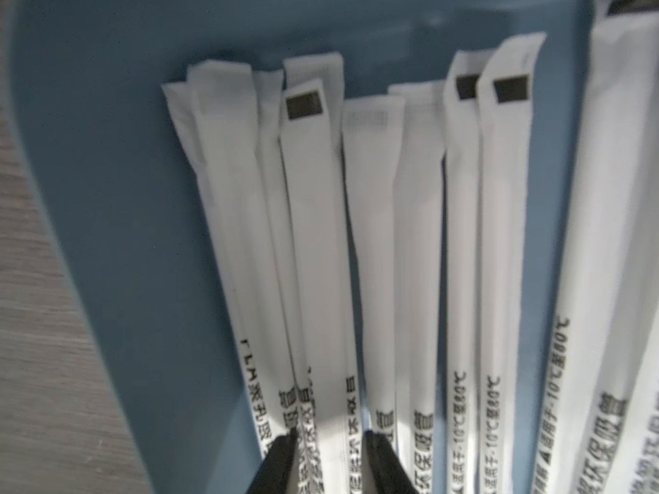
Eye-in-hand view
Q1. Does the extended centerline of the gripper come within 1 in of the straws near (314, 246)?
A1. no

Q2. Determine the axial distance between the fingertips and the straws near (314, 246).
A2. 13 mm

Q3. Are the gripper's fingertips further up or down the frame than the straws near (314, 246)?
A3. down

